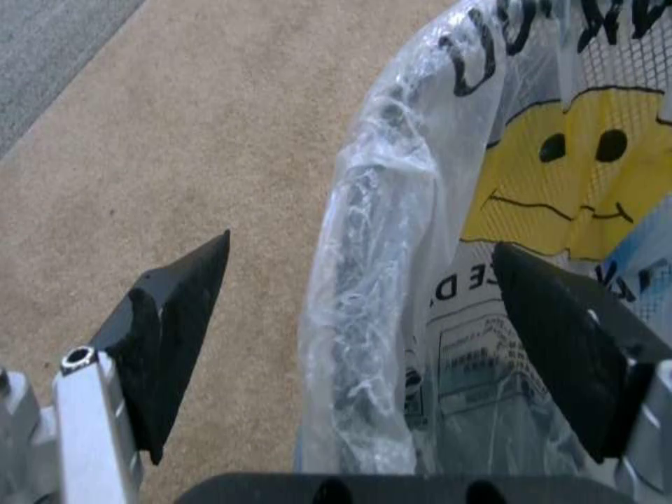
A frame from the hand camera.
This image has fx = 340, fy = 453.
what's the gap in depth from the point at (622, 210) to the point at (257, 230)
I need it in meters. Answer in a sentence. Relative to the camera, the point at (257, 230) is deeper than the point at (622, 210) by 0.208 meters.
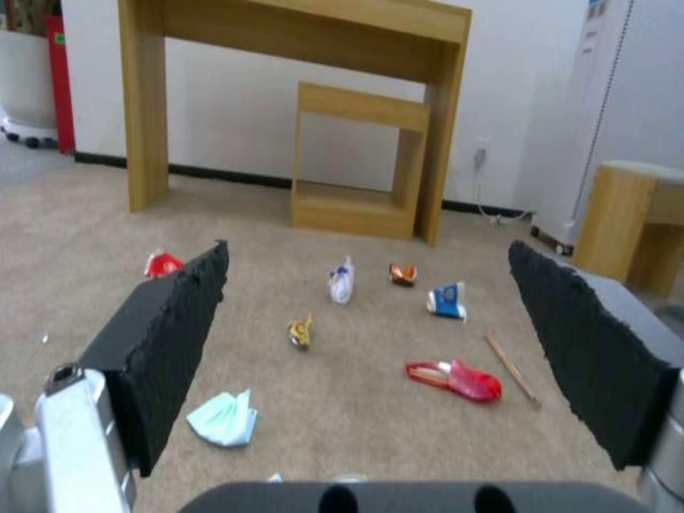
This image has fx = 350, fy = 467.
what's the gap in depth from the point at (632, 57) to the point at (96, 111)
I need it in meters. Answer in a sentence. Relative to the camera, the point at (96, 111) is deeper than the point at (632, 57) by 0.282 meters.
